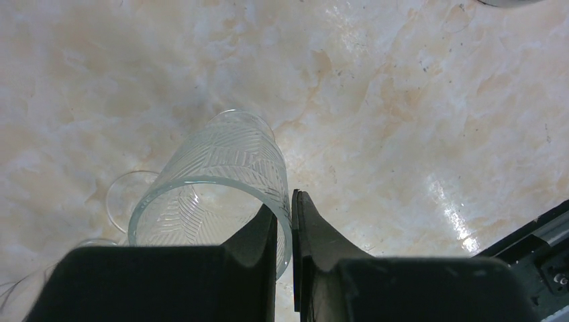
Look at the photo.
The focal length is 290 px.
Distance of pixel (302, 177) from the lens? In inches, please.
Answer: About 10.3 in from the camera.
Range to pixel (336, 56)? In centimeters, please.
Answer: Roughly 22.7 cm.
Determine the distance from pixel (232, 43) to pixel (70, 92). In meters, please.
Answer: Around 0.126 m.
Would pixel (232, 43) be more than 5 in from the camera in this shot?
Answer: yes
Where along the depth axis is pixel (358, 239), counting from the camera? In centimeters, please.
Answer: About 29.6 cm from the camera.
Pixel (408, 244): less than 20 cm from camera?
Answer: no
